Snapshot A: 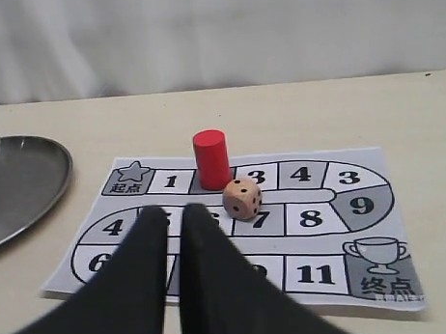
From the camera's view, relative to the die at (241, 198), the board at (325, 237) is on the right.
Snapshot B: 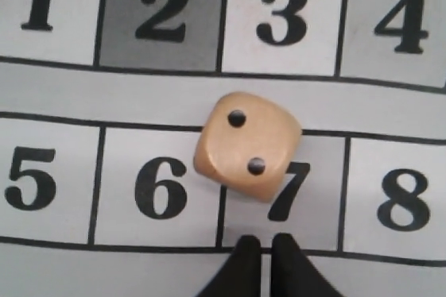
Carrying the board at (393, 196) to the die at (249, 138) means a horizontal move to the left in the frame.
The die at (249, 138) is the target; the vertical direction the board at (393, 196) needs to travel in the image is up.
